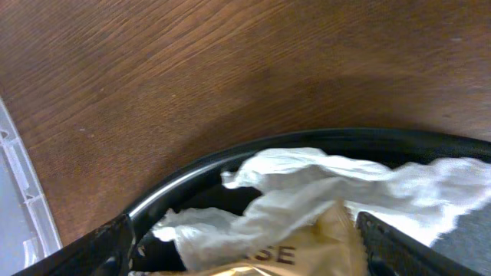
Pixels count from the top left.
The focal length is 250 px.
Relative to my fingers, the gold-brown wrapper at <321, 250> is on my right.
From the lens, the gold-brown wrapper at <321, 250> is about 9 centimetres away.
